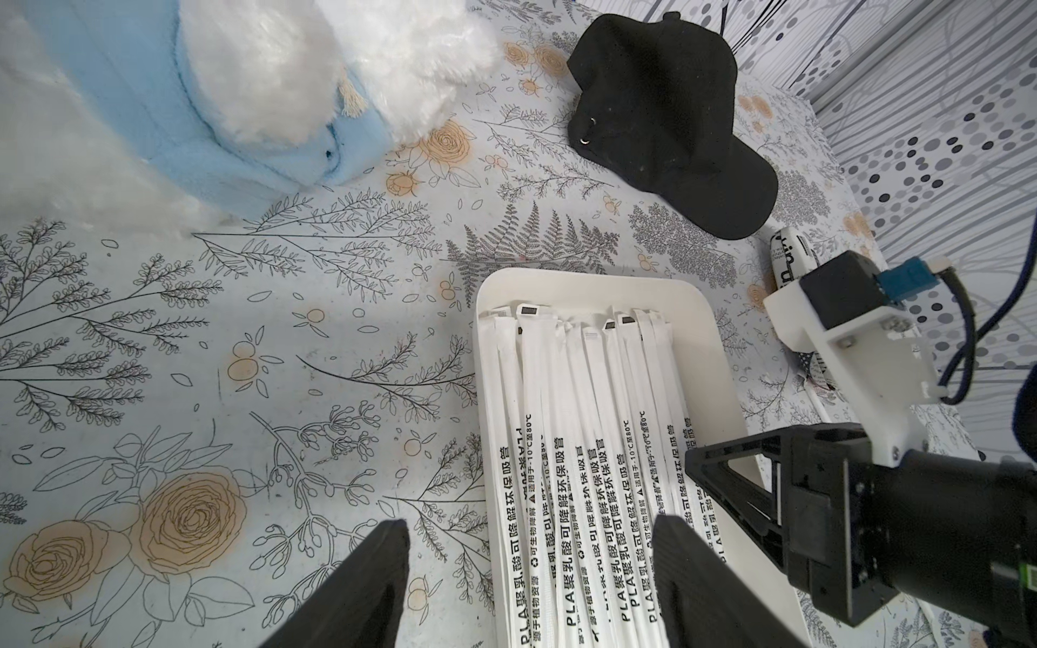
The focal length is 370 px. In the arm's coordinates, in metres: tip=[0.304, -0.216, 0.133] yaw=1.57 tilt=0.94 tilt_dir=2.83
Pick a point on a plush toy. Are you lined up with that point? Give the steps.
Plush toy: pixel (257, 98)
Where the gripper would land if lowered straight down: (438, 514)
Offset right in the image: about -0.090 m
Offset up in the image: about 0.119 m
Image right, in the arm's axes = (cos(yaw), sin(yaw)) = (cos(1.57), sin(1.57)) = (0.001, 1.000)
Image up, in the arm's axes = (-sin(yaw), cos(yaw)) = (-1.000, 0.001)
Move = offset right * image right + offset up * image up = -0.090 * (0.001, 1.000) + 0.119 * (-1.000, 0.001) = (-0.119, -0.090) m
Goal = tip + move = (0.304, -0.216) + (-0.119, -0.090) = (0.185, -0.306) m
Length of the move = sqrt((-0.119)^2 + (-0.090)^2) = 0.149 m
Lined up (within 0.02 m)? 0.149 >= 0.02, so no
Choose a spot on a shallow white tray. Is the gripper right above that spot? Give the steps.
Shallow white tray: pixel (574, 293)
Where the gripper would land if lowered straight down: (438, 514)
Offset right in the image: about 0.077 m
Offset up in the image: about 0.129 m
Image right, in the arm's axes = (cos(yaw), sin(yaw)) = (cos(1.57), sin(1.57)) = (0.001, 1.000)
Image up, in the arm's axes = (-sin(yaw), cos(yaw)) = (-1.000, 0.001)
Move = offset right * image right + offset up * image up = 0.077 * (0.001, 1.000) + 0.129 * (-1.000, 0.001) = (-0.129, 0.077) m
Goal = tip + move = (0.304, -0.216) + (-0.129, 0.077) = (0.175, -0.139) m
Length of the move = sqrt((-0.129)^2 + 0.077^2) = 0.150 m
Lined up (within 0.02 m)? 0.150 >= 0.02, so no
